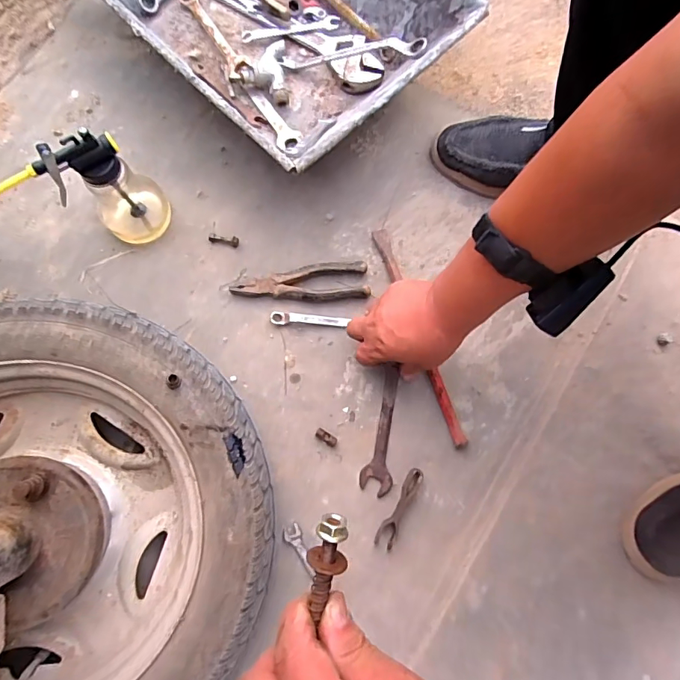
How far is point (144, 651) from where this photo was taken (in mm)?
415

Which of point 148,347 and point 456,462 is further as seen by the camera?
point 456,462

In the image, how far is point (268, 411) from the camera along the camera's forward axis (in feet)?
1.754

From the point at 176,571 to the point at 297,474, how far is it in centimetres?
15.1

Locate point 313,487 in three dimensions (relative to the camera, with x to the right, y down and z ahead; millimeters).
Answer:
(-30, 166, 520)

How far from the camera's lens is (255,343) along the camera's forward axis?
0.559 metres

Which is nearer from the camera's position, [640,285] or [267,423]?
[267,423]

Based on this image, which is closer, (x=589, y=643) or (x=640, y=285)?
(x=589, y=643)

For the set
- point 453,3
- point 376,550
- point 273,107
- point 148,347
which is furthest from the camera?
point 273,107

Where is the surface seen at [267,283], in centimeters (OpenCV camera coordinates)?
(-8.8, -6.8, 56.7)

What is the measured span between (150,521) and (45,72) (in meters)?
0.623

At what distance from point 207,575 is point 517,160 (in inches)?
22.13

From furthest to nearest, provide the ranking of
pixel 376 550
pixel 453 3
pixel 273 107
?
pixel 273 107
pixel 453 3
pixel 376 550

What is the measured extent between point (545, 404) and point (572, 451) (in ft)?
0.196

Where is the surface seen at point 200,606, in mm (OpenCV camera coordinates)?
(-125, 239, 415)

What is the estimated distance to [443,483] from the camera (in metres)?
0.525

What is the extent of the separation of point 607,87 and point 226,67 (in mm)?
529

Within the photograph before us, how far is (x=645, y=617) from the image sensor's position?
503 millimetres

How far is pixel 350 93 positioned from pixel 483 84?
19.0 centimetres

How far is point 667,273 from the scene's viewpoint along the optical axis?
59.9 cm

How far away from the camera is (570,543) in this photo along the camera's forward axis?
511 mm

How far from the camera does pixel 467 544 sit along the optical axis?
512 mm

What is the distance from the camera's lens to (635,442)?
0.542 metres
